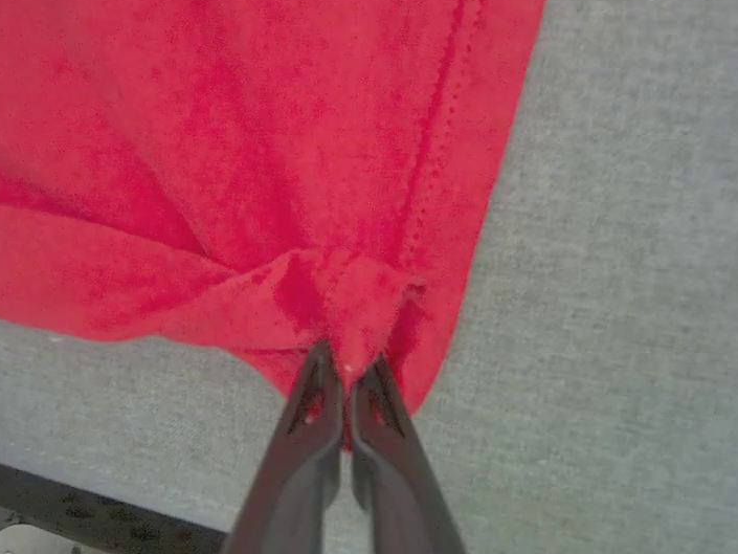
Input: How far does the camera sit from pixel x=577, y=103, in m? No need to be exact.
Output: 0.12 m.
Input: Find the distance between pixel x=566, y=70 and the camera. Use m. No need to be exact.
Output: 0.12 m.
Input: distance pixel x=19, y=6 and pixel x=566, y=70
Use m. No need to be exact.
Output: 0.14 m.
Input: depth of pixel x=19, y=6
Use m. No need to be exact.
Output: 0.13 m.
